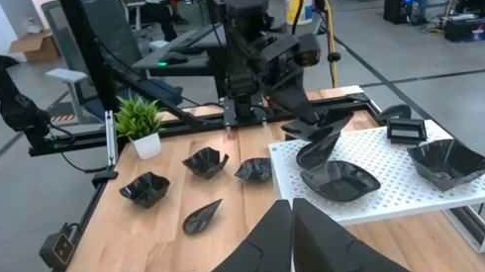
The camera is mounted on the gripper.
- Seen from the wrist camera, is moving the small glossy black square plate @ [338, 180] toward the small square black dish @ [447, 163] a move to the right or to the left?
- Right.
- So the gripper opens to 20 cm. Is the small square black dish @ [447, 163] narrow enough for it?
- Yes.
